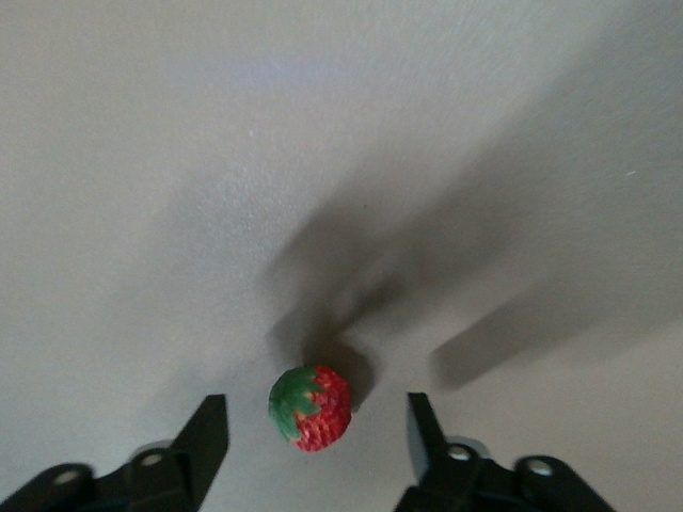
1. I want to know how far the spot at <267, 301> is from the camera.
A. 166 mm
B. 321 mm
C. 620 mm
A
2. Tell me if the spot at <218, 306> is nearer to the camera than 330 mm.
A. Yes
B. No
A
3. What is the true 3D distance from the strawberry near <310, 406> to the spot at <267, 301>?
A. 44 mm
B. 75 mm
A
4. How far is the spot at <85, 246> from me, looking through this camera?
A. 171 mm
B. 281 mm
A
